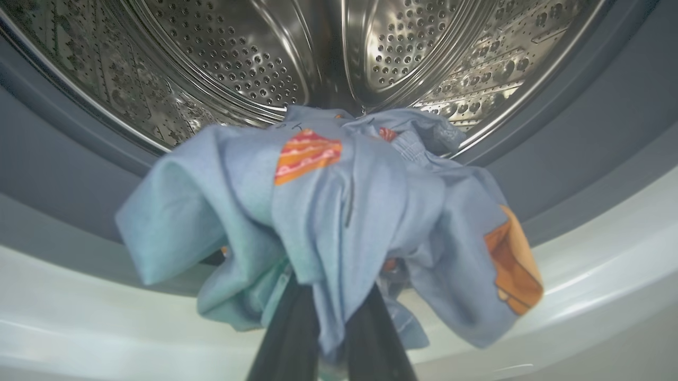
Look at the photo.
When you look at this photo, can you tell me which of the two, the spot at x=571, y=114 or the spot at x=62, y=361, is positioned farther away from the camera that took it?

the spot at x=62, y=361

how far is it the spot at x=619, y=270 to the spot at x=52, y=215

28.0 centimeters

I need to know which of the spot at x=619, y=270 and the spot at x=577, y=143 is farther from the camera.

the spot at x=619, y=270

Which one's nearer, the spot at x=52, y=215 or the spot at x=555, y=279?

the spot at x=52, y=215

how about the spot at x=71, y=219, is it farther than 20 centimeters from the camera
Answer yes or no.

no

